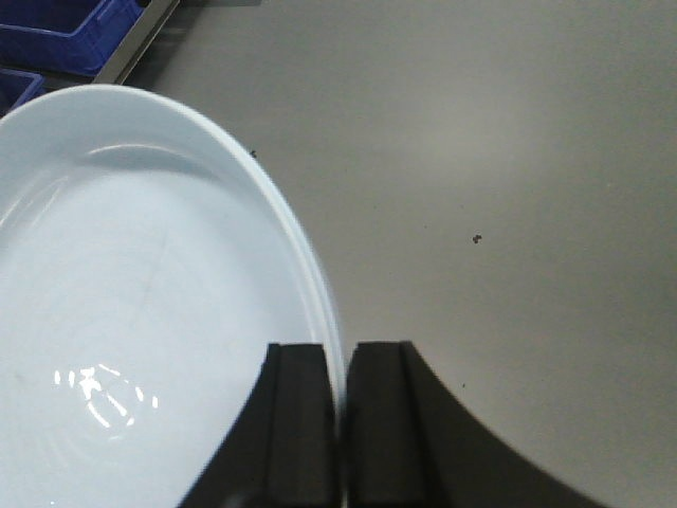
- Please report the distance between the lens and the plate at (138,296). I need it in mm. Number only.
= 216
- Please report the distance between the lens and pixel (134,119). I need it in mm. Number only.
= 160
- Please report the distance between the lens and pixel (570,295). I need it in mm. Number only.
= 1161
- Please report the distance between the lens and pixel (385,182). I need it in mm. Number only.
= 1539
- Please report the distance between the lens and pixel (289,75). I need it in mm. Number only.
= 1521
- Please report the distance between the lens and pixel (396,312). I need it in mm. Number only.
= 1277
